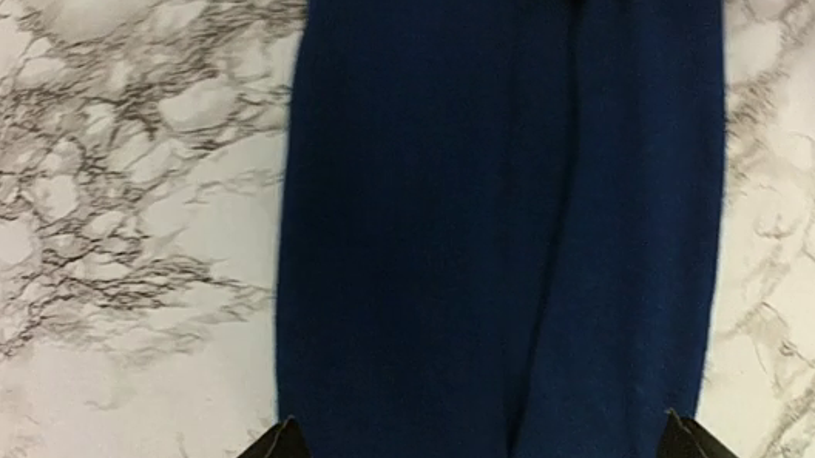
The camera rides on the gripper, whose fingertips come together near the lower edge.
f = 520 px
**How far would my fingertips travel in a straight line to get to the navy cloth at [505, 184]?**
About 15 cm

